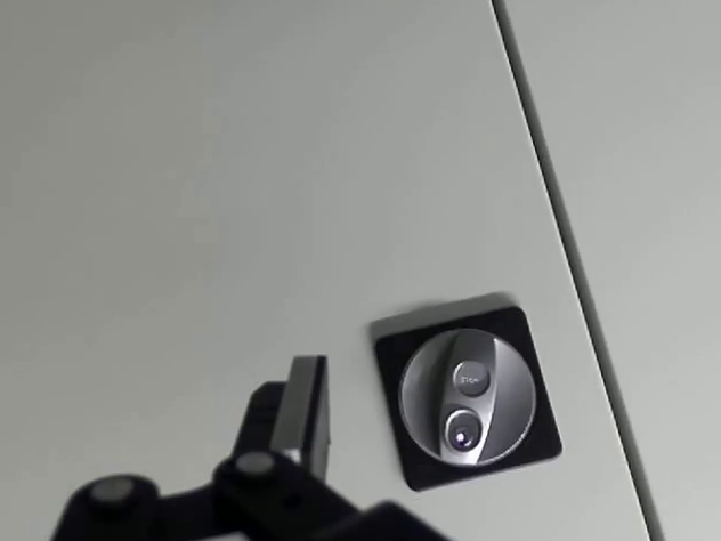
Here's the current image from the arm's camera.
does point (19, 428) sit further than 0.2 metres away from the lens
(Y/N)
Answer:
Y
Where along the depth axis is point (609, 62), counting from the camera?
Answer:
0.475 metres
Straight-line distance, point (609, 62) to the cabinet handle at pixel (468, 396)?
Answer:
0.225 metres
Measure how far point (397, 368) and the grey cabinet door at pixel (65, 220) are from each other.
Answer:
0.209 metres
How far into the scene is the grey cabinet door at pixel (65, 220), counting from the camera?
Answer:
0.455 metres
depth of the cabinet handle at pixel (468, 396)
Answer:
0.412 metres
Kindly provide the distance between point (454, 41) and point (696, 155).
Answer:
0.160 metres
At what distance from the camera does point (397, 368) appear?
Answer:
0.429 metres
